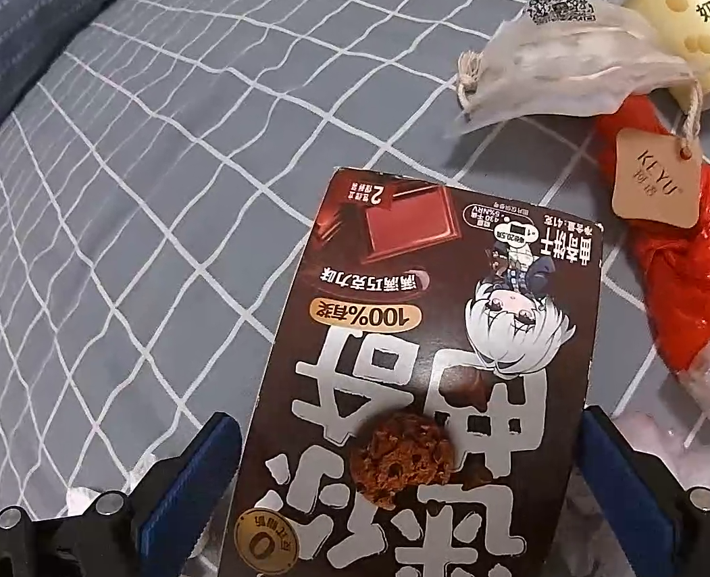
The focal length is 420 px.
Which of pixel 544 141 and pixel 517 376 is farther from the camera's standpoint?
pixel 544 141

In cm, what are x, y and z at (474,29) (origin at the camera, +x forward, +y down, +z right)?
(20.6, -15.6, 6.6)

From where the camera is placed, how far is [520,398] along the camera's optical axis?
3.97 inches

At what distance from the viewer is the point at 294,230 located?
186 mm

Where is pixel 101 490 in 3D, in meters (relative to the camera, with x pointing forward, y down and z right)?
(0.165, 0.099, -0.132)

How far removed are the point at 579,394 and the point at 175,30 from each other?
400mm

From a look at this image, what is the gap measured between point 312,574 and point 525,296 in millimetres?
98

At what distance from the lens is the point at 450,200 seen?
125mm

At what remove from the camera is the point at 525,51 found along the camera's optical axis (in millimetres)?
144

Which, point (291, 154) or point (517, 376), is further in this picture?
point (291, 154)

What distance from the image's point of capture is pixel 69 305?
0.212 m

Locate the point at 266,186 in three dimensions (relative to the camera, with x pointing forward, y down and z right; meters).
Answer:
(0.199, -0.050, -0.044)

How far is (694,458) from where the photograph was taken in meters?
0.085

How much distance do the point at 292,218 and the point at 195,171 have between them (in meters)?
0.076

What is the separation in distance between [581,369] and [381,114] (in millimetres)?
153

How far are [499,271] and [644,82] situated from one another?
3.96 inches

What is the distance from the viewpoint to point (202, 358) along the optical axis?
174 mm

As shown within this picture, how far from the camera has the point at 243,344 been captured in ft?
0.565

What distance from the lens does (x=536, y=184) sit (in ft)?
0.542

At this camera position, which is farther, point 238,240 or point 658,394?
point 238,240

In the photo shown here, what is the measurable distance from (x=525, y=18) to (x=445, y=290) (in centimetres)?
13.0

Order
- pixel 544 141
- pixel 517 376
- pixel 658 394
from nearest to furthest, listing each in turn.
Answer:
pixel 517 376 → pixel 658 394 → pixel 544 141

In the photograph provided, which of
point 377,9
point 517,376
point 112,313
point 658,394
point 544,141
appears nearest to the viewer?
point 517,376
